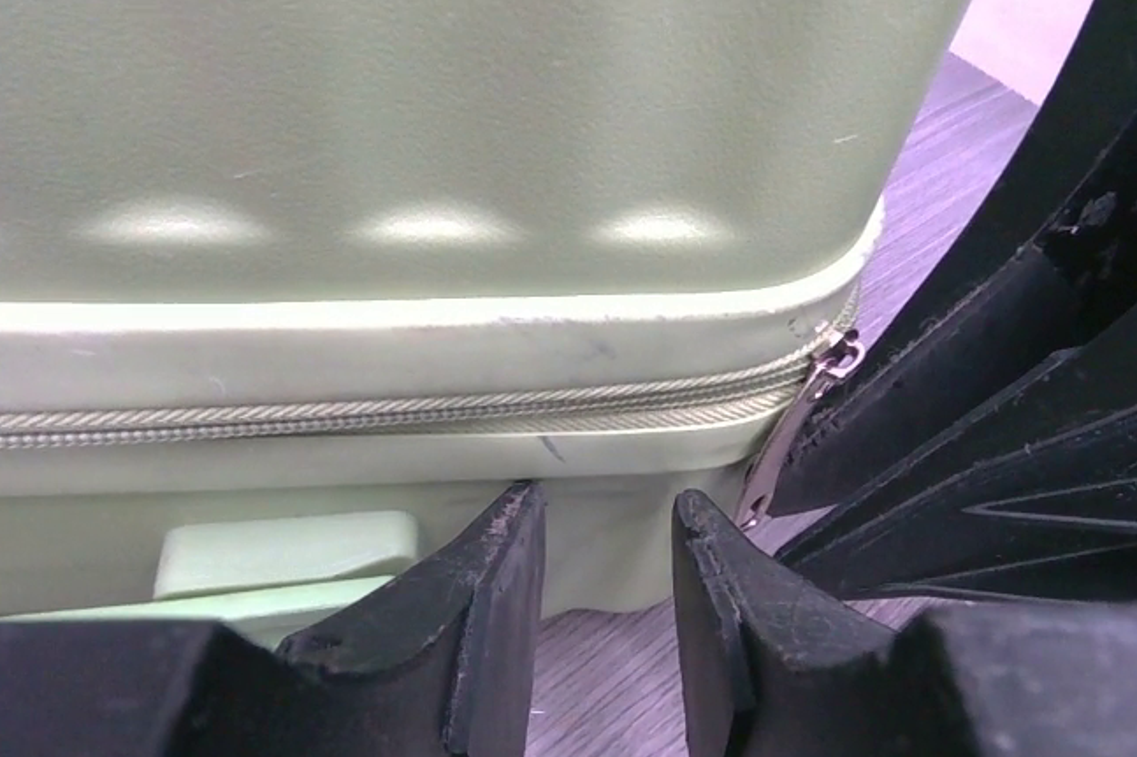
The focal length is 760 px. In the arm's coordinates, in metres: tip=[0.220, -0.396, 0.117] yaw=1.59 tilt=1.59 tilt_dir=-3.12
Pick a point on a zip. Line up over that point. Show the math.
Zip: at (737, 394)
Spot straight below the gripper: (607, 506)
Offset right in the image ~ 0.018 m
Offset up in the image ~ 0.006 m
Image right, in the arm's axes = (cos(yaw), sin(yaw)) = (cos(1.59), sin(1.59)) = (-0.019, 1.000)
Image up, in the arm's axes = (-sin(yaw), cos(yaw)) = (-1.000, -0.019)
Move = offset right * image right + offset up * image up = 0.018 * (-0.019, 1.000) + 0.006 * (-1.000, -0.019) = (-0.006, 0.018) m
Target = tip + move = (0.220, -0.396) + (-0.006, 0.018) = (0.214, -0.378) m
Length of the move = sqrt((-0.006)**2 + 0.018**2) = 0.019 m
Lined up before moving (within 0.02 m)? 0.019 < 0.02, so yes
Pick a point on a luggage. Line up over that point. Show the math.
Luggage: at (343, 257)
Spot straight below the gripper: (607, 506)
Offset right in the image ~ -0.044 m
Offset up in the image ~ -0.004 m
Image right, in the arm's axes = (cos(yaw), sin(yaw)) = (cos(1.59), sin(1.59)) = (-0.019, 1.000)
Image up, in the arm's axes = (-sin(yaw), cos(yaw)) = (-1.000, -0.019)
Move = offset right * image right + offset up * image up = -0.044 * (-0.019, 1.000) + (-0.004) * (-1.000, -0.019) = (0.005, -0.044) m
Target = tip + move = (0.220, -0.396) + (0.005, -0.044) = (0.225, -0.440) m
Length of the move = sqrt(0.005**2 + (-0.044)**2) = 0.044 m
Lined up before moving (within 0.02 m)? 0.044 >= 0.02, so no
